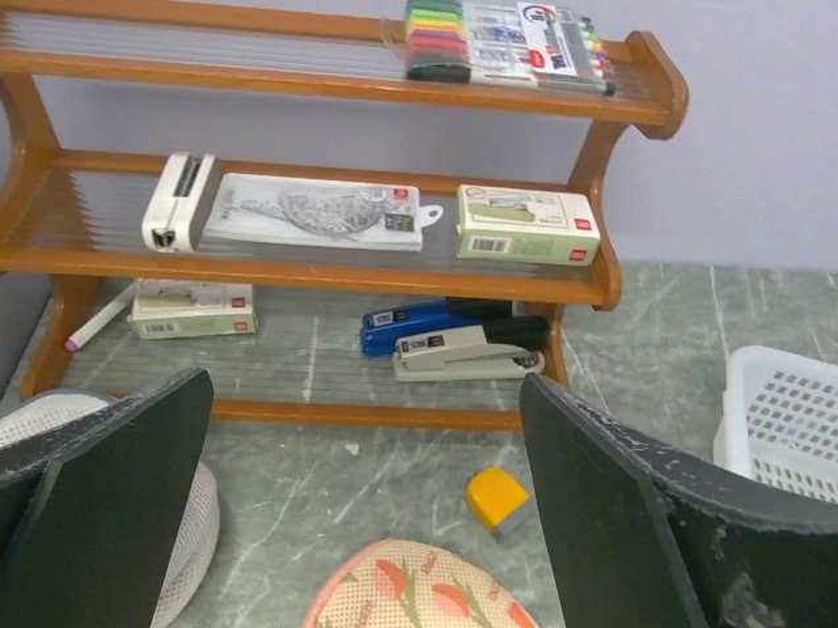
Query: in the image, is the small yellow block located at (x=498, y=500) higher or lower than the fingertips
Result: lower
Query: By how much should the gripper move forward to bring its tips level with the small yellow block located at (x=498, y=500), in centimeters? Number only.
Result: 10.0
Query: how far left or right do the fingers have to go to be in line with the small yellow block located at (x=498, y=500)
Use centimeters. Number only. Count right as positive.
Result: 9.8
